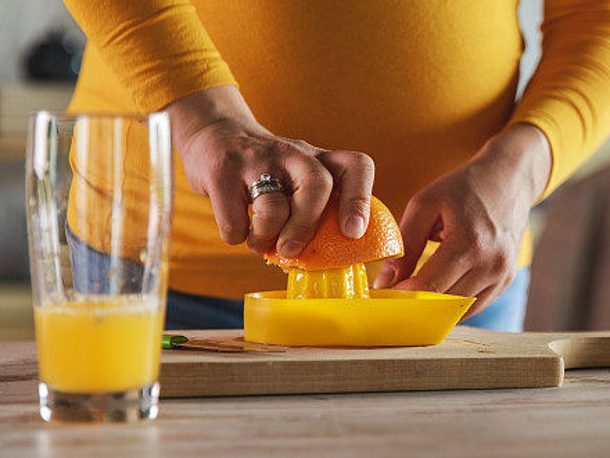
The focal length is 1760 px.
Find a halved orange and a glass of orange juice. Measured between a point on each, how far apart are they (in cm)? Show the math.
Halved orange: at (343, 246), depth ≈ 114.0 cm
Glass of orange juice: at (99, 261), depth ≈ 89.9 cm
Difference in the image plane ≈ 9.6 cm
Depth difference = 114.0 - 89.9 = 24.1 cm
Total distance = √(difference in the image plane² + depth difference²) = √(9.6² + 24.1²) = 25.9 cm
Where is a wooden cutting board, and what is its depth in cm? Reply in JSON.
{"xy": [424, 364], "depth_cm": 103.5}
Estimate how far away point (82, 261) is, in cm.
89.9
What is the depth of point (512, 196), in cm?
130.8
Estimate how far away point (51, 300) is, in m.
0.91
